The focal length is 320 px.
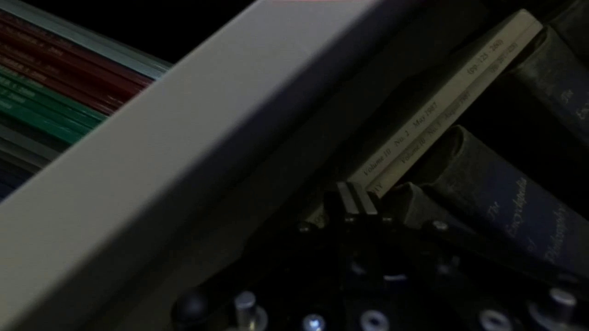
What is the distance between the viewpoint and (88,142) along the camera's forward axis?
0.08 metres

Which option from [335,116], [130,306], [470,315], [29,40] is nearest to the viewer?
[470,315]

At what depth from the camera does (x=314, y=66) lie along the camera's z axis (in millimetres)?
96

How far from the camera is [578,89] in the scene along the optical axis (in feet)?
0.64

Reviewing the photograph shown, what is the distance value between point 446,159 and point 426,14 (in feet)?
1.19

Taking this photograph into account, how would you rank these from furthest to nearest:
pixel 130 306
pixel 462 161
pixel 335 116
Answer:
pixel 335 116
pixel 130 306
pixel 462 161

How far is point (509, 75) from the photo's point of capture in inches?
7.54

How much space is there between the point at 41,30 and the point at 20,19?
0.046 ft

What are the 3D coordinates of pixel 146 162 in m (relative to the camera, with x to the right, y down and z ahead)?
(-0.037, 0.000, 0.081)

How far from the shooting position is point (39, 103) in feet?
0.65

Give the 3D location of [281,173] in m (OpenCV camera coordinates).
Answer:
(-0.010, 0.010, 0.396)

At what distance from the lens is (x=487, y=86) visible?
20.0 centimetres

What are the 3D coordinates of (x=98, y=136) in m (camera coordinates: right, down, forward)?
(-0.048, -0.007, 0.079)

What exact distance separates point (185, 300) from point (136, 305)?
12.70 inches

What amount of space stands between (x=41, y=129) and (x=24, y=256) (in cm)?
16.1

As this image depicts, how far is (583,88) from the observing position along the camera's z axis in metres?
0.20

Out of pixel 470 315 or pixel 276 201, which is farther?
pixel 276 201

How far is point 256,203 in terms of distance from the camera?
385 mm

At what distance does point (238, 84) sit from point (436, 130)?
0.13 m

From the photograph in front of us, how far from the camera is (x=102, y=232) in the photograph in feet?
0.25

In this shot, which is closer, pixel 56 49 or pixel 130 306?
pixel 56 49

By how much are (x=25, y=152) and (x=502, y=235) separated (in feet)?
0.93

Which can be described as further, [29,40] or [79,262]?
[29,40]
